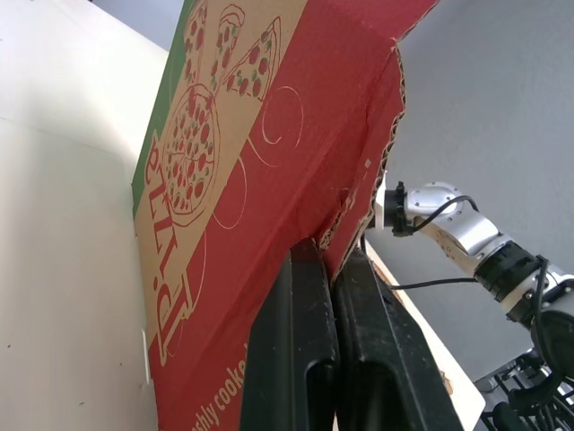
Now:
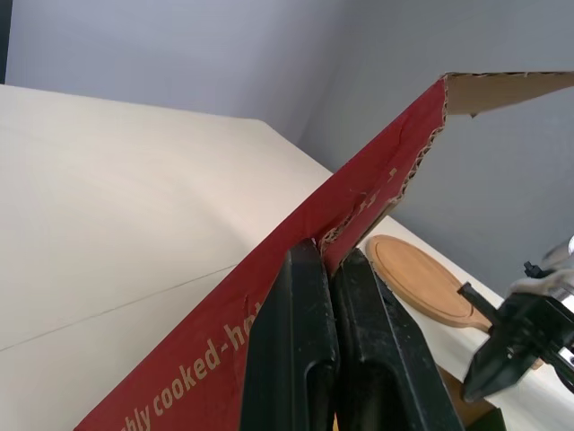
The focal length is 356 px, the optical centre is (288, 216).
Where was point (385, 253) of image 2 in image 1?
hidden
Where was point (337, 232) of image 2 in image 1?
on the gripper
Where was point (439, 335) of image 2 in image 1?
hidden
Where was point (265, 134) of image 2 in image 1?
hidden
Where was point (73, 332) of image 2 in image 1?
[44, 134]
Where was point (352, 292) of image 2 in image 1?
on the gripper
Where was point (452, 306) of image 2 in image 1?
hidden
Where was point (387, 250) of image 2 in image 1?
hidden
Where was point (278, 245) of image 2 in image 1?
on the gripper
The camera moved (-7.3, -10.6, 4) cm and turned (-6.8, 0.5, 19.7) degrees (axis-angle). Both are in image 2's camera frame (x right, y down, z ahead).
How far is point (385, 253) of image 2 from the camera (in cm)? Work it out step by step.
Same point in image 1: hidden, so can't triangulate
Depth ≈ 56.8 cm
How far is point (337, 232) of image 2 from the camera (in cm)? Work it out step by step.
Same point in image 1: it moves with the camera, so can't triangulate
Depth ≈ 8.8 cm
